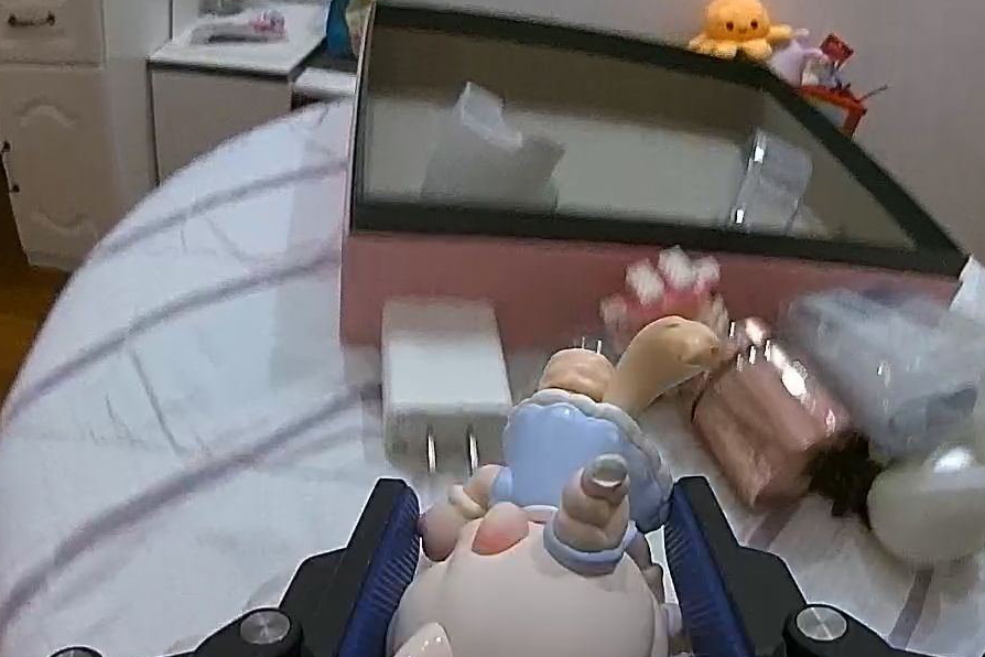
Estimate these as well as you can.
Judging by the image, how wide do you think the white charger located at (443, 368) is? -> 1.5 in.
Need the closer of the white charger located at (443, 368) and the figurine located at (536, 627) to the camera. -> The figurine.
